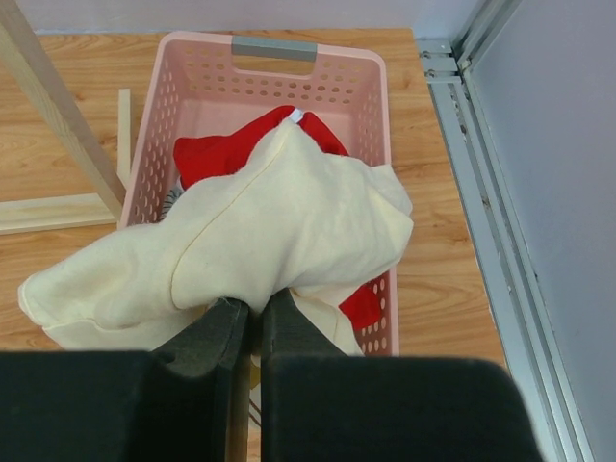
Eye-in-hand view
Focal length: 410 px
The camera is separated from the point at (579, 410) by 42.6 cm.
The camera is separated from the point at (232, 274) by 11.5 cm.
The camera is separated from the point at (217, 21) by 47.0 cm.
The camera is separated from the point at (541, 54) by 45.1 cm.
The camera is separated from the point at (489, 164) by 51.3 cm.
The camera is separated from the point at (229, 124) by 43.5 cm.
